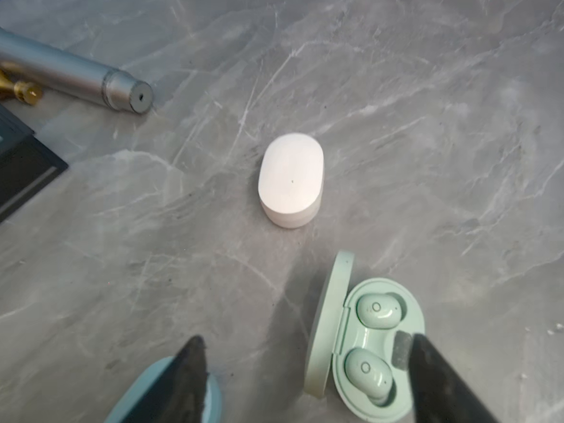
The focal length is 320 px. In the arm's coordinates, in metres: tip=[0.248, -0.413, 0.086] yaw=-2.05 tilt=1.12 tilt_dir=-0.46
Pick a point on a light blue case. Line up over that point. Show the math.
Light blue case: at (214, 406)
Going straight down, the gripper lands at: (309, 375)
Gap right in the picture ≈ -0.045 m
Gap up in the picture ≈ -0.007 m
Picture right, in the arm's axes = (cos(yaw), sin(yaw)) = (cos(-2.05), sin(-2.05)) = (-0.461, -0.887)
Picture up, in the arm's axes = (-sin(yaw), cos(yaw)) = (0.887, -0.461)
Move = gap right · picture right + gap up · picture up = -0.045 · (-0.461, -0.887) + (-0.007) · (0.887, -0.461) = (0.015, 0.043) m
Target = tip + move = (0.248, -0.413) + (0.015, 0.043) = (0.263, -0.370) m
Length of the move = √(0.015² + 0.043²) = 0.046 m
Lined up before moving (within 0.02 m)? 0.046 ≥ 0.02, so no
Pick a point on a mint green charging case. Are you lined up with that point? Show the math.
Mint green charging case: at (361, 406)
Going straight down, the gripper lands at: (309, 375)
Gap right in the picture ≈ 0.022 m
Gap up in the picture ≈ -0.009 m
Picture right, in the arm's axes = (cos(yaw), sin(yaw)) = (cos(-2.05), sin(-2.05)) = (-0.461, -0.887)
Picture up, in the arm's axes = (-sin(yaw), cos(yaw)) = (0.887, -0.461)
Move = gap right · picture right + gap up · picture up = 0.022 · (-0.461, -0.887) + (-0.009) · (0.887, -0.461) = (-0.018, -0.015) m
Target = tip + move = (0.248, -0.413) + (-0.018, -0.015) = (0.230, -0.428) m
Length of the move = √((-0.018)² + (-0.015)²) = 0.023 m
Lined up (within 0.02 m)? 0.023 ≥ 0.02, so no
